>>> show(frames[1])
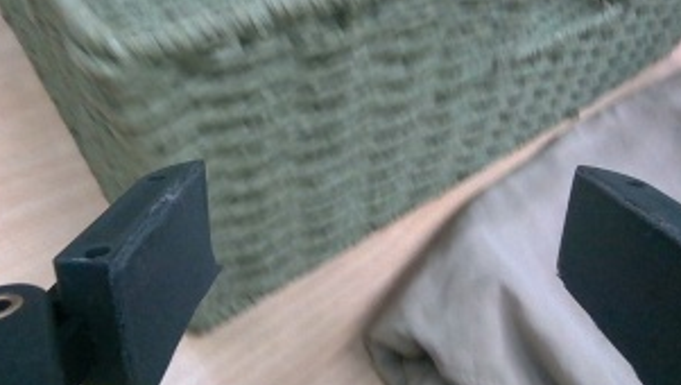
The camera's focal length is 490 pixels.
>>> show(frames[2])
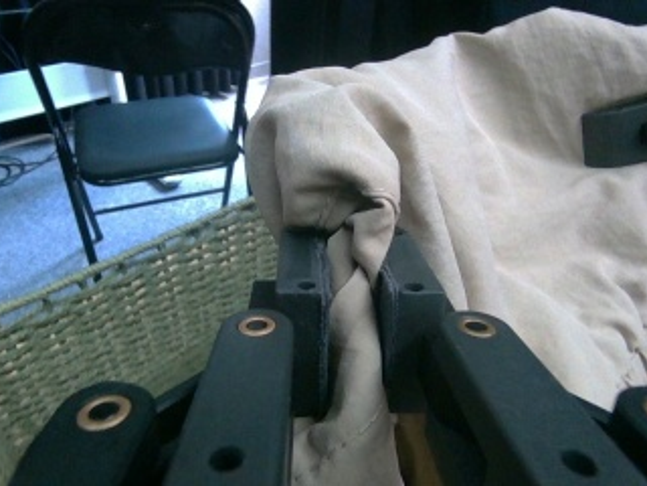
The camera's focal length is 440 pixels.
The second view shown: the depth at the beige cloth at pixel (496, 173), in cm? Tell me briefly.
Maybe 18.0 centimeters.
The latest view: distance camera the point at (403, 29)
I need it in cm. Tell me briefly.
Its depth is about 131.4 centimeters.
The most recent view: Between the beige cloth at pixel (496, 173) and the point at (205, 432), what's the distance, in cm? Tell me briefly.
My estimate is 16.1 centimeters.
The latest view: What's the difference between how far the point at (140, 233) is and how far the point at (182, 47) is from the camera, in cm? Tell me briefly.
About 58.7 centimeters.
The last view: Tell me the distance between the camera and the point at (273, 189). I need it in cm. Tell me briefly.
Somewhere near 10.8 centimeters.
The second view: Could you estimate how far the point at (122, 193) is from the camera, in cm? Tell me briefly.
Its depth is about 159.3 centimeters.
